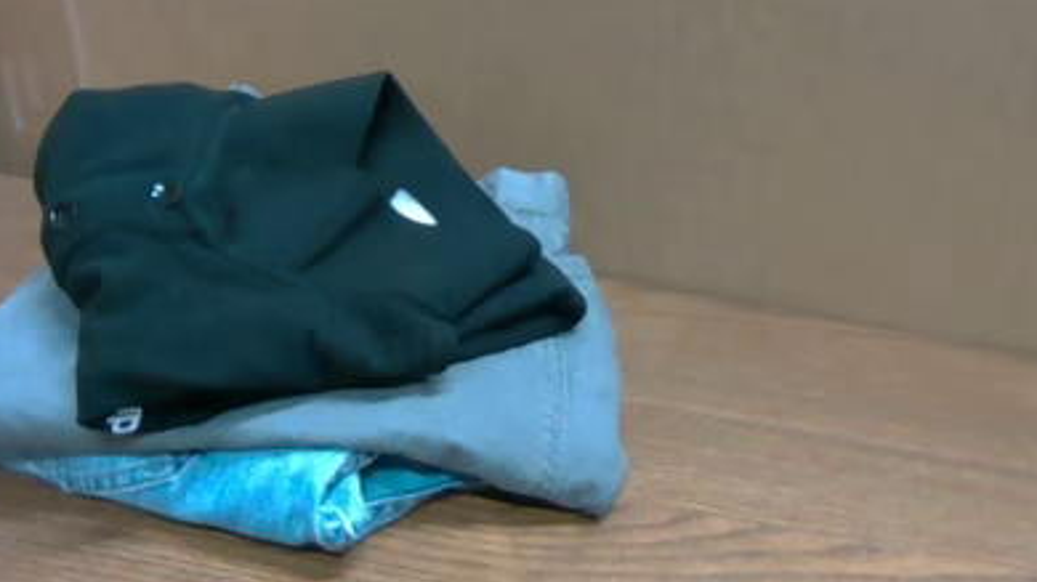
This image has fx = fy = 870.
**From the camera, how far is the fabric at <301, 471>? No need to be exact. Reply in plain English.**
The fabric at <301, 471> sits about 32 cm away.

**From the camera, how far is the black garment? No need to be exact. Reply in plain English.**
The black garment sits about 33 cm away.

**is the black garment thinner than 10 cm across**
nope

**What is the Euclidean distance between the fabric at <301, 471> and the black garment at <259, 288>? No need to be exact. Reply in plain English.**
Somewhere around 7 cm.

